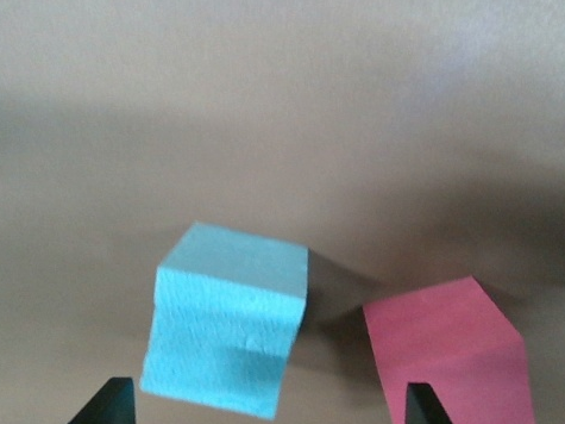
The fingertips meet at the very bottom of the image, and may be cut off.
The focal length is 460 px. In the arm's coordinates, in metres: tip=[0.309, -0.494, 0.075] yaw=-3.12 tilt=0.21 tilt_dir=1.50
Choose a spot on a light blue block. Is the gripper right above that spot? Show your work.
Light blue block: at (226, 335)
Spot straight below the gripper: (275, 369)
Offset right in the image ≈ -0.019 m
Offset up in the image ≈ 0.015 m
Image right, in the arm's axes = (cos(yaw), sin(yaw)) = (cos(-3.12), sin(-3.12)) = (-1.000, -0.022)
Image up, in the arm's axes = (-sin(yaw), cos(yaw)) = (0.022, -1.000)
Move = offset right × image right + offset up × image up = -0.019 × (-1.000, -0.022) + 0.015 × (0.022, -1.000) = (0.019, -0.015) m
New position = tip + move = (0.309, -0.494) + (0.019, -0.015) = (0.328, -0.509) m
Length of the move = √(0.019² + (-0.015)²) = 0.024 m
Lined up (within 0.02 m)? 0.024 ≥ 0.02, so no
